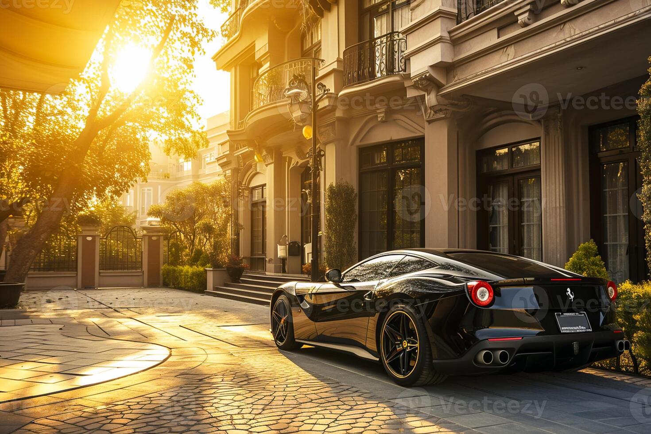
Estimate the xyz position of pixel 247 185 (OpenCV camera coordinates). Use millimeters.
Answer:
(-3210, -1300, 23828)

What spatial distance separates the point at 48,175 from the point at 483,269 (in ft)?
47.0

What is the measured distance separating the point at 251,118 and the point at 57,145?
5727 mm

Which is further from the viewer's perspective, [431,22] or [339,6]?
[339,6]

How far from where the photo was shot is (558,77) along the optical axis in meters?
9.20

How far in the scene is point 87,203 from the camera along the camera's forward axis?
64.1 ft

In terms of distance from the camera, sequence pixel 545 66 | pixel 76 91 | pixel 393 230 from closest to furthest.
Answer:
pixel 545 66 → pixel 393 230 → pixel 76 91

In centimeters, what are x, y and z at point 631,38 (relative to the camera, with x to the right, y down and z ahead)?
(399, -232, 755)

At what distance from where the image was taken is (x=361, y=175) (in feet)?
52.3

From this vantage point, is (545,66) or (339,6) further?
(339,6)

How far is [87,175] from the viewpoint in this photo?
54.3 feet

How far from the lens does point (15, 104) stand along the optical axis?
1734 cm

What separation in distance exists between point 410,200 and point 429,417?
10.3m

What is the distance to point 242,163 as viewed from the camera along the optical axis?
23953 millimetres

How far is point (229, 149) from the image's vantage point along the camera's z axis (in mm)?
24703

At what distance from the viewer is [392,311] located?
18.5 ft

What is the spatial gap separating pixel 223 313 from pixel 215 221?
55.6 feet

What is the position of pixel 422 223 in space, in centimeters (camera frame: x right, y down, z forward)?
(234, 15, 1398)

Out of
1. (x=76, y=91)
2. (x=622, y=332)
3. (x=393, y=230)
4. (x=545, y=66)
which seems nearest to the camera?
(x=622, y=332)

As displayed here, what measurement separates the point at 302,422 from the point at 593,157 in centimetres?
822

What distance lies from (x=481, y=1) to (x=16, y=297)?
38.1 ft

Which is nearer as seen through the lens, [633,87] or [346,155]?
[633,87]

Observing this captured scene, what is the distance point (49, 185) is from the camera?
16.5 m
